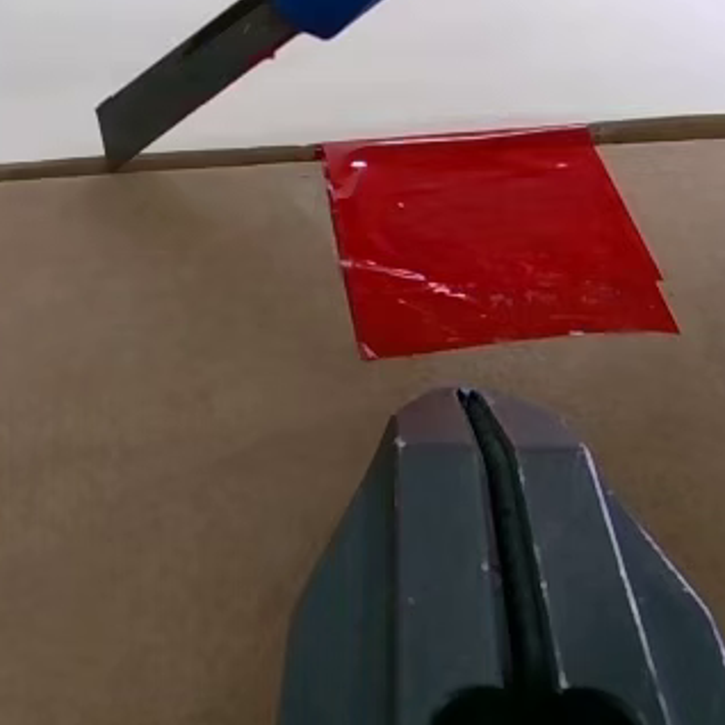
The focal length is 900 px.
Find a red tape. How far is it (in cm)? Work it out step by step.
Location: (491, 235)
Edges: (341, 252), (634, 226)
Apparent size = sqrt((634 - 341)^2 + (252 - 226)^2) = 294 px
Real size: about 4.5 cm
Depth = focal length * real size / apparent size = 900 * 4.5 / 294 = 13.8 cm
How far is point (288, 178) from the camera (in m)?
0.14
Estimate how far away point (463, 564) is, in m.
0.06
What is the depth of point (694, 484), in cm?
10.9
